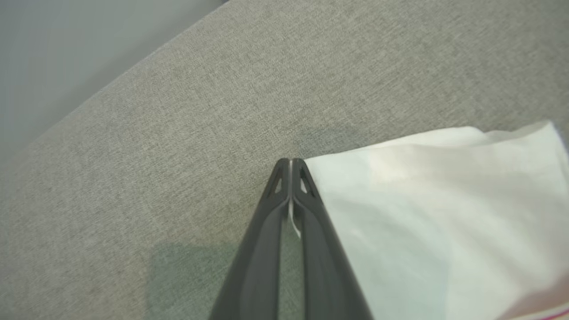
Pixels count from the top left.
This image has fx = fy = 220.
> What's the depth to the spot at pixel (412, 77)?
1. 0.12m
2. 0.06m
3. 0.03m
4. 0.02m
1
> Tell me the distance between the camera and the spot at pixel (439, 63).
1. 0.06m
2. 0.03m
3. 0.02m
4. 0.12m
4
> What's the camera's distance to the spot at pixel (486, 303)?
1. 0.16m
2. 0.09m
2
> Say the depth of the spot at pixel (425, 70).
1. 0.06m
2. 0.12m
2
